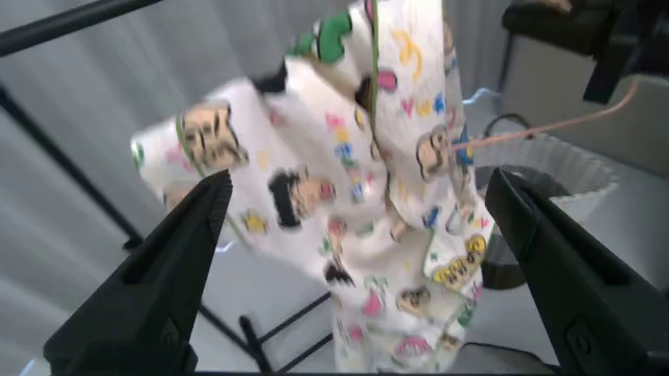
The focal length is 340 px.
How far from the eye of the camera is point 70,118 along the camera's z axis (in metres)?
1.00

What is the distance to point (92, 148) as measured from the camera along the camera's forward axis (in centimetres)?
107.1

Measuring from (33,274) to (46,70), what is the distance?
72.7cm

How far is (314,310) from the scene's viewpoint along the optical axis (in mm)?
1285

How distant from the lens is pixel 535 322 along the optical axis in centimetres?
109.5

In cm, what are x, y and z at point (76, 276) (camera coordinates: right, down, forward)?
(-97.5, 33.1, 128.4)

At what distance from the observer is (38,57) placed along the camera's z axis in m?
0.88

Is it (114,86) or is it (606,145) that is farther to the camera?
(606,145)

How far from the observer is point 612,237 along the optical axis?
1.26 m

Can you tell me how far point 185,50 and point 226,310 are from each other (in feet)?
3.19

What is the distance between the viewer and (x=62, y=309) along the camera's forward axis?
1.29 m

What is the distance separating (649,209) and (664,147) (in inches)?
10.63

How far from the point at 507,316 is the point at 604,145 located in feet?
3.26

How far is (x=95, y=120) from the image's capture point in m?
1.04

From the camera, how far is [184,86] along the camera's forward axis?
1125mm

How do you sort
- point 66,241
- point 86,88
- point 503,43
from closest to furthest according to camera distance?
1. point 86,88
2. point 66,241
3. point 503,43

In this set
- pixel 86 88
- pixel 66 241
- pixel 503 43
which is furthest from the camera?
pixel 503 43

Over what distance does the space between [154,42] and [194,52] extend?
4.76 inches

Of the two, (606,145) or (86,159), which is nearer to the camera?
(86,159)

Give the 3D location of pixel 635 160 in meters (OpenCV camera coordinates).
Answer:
(1.315, -0.128, 1.459)

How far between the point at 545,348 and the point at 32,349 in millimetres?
1818

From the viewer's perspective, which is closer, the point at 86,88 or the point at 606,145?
the point at 86,88

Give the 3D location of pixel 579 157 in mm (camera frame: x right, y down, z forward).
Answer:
(727, -96, 988)
